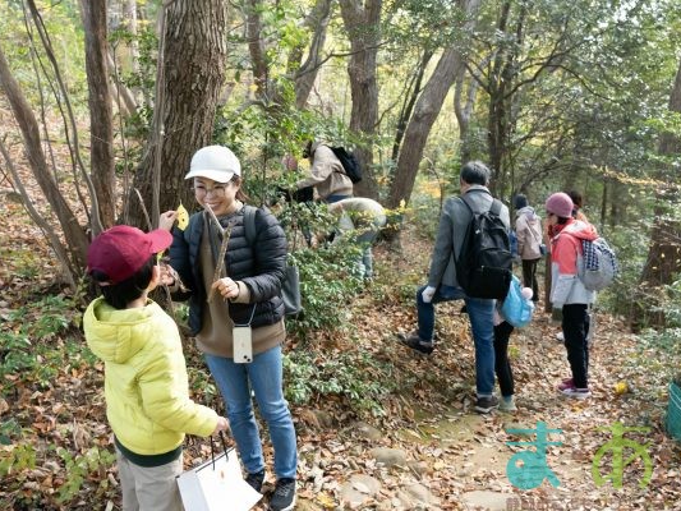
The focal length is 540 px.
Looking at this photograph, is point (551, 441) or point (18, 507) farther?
point (551, 441)

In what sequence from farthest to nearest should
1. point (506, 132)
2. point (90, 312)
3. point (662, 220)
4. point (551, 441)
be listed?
point (506, 132)
point (662, 220)
point (551, 441)
point (90, 312)

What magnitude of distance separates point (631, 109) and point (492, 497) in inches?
350

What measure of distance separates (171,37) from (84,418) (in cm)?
282

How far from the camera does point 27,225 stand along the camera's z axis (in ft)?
22.0

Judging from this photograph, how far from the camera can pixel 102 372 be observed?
4.17 meters

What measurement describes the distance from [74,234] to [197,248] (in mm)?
2217

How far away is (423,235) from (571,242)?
9.96m

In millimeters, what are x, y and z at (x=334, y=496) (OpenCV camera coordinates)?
(-42, 1620, 3649)

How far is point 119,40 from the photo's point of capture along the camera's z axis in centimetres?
512

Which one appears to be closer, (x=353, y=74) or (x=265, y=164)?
(x=265, y=164)

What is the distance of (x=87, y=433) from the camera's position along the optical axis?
11.6 feet

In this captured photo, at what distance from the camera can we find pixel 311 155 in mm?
6838

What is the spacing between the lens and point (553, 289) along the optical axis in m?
5.41

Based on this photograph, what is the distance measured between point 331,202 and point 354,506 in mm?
4153

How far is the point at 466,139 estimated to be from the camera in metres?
12.8

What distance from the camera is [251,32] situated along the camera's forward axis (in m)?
6.32

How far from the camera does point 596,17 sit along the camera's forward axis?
9725mm

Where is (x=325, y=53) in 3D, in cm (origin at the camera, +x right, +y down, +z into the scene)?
(-28, -377, 1009)

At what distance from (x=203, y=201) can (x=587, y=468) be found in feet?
12.3

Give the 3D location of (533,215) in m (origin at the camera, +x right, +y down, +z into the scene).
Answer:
(3.08, -0.64, 8.57)

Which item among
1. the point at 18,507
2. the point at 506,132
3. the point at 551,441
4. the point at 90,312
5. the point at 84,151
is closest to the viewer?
the point at 90,312

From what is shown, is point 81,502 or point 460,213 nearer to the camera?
point 81,502
